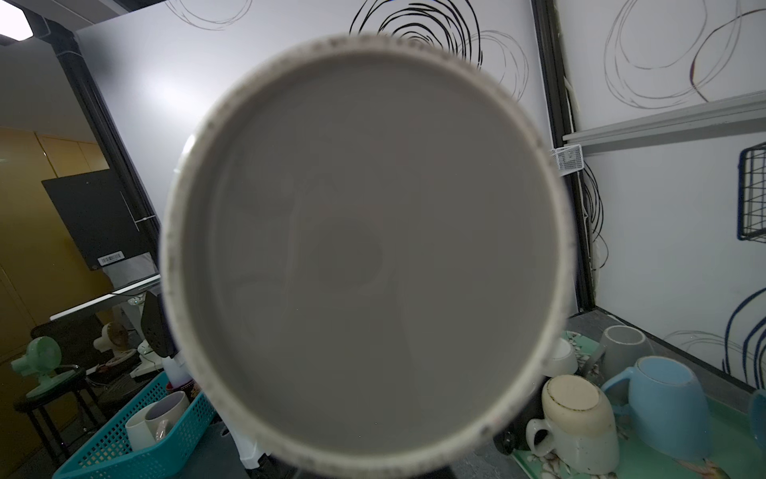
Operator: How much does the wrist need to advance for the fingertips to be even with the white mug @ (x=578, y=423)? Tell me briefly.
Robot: Looks like 16.0 cm.
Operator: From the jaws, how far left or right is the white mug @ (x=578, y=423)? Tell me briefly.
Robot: Roughly 28.8 cm right for the white mug @ (x=578, y=423).
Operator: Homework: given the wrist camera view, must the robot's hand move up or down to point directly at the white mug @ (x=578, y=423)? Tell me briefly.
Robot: Head down to aim at the white mug @ (x=578, y=423).
